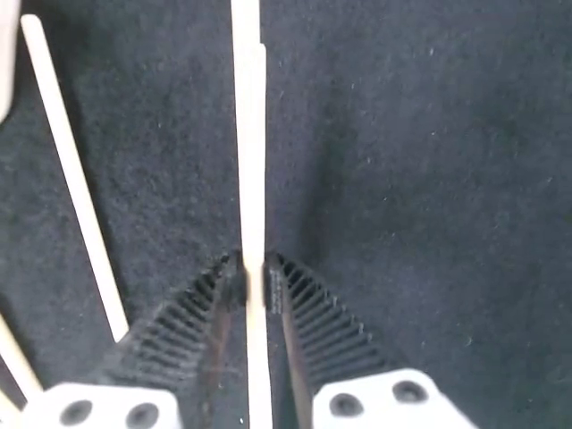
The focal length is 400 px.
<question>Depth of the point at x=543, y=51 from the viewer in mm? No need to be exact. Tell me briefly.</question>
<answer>146 mm or so.</answer>
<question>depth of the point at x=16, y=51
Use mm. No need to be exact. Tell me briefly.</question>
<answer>140 mm, roughly.</answer>
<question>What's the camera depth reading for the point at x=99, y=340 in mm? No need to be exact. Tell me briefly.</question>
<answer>Somewhere near 156 mm.</answer>
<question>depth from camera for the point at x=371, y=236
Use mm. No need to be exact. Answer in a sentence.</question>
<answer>The point at x=371, y=236 sits about 154 mm away.</answer>
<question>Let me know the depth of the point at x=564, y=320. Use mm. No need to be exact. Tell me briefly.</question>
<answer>Approximately 160 mm.</answer>
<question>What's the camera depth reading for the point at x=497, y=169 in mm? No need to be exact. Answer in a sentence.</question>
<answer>I'd say 151 mm.</answer>
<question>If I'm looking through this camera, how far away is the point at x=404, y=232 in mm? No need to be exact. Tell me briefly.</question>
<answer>154 mm from the camera.</answer>
